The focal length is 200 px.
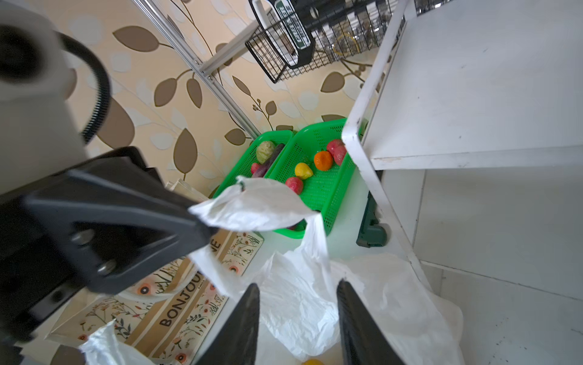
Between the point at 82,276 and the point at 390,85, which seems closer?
the point at 82,276

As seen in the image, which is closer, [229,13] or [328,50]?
[328,50]

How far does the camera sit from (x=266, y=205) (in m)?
0.107

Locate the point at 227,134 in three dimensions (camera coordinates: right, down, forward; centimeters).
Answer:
(-30.5, -16.9, 86.9)

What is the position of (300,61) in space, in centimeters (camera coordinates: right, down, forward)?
(0.2, -19.9, 37.5)

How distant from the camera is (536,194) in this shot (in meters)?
0.217

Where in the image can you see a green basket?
(325, 195)

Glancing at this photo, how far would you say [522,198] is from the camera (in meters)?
0.222

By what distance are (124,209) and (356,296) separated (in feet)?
0.368

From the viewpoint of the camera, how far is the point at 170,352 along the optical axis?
508mm

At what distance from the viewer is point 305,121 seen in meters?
0.734

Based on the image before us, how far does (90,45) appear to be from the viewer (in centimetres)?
57.3

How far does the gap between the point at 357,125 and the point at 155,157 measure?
0.764 m

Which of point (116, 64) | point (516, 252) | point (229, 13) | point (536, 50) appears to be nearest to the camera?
point (536, 50)

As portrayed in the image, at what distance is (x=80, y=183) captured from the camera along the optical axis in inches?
4.12

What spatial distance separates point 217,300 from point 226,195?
60.7cm

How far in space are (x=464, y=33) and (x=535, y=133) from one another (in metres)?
0.117

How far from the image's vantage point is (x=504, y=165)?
0.333ft
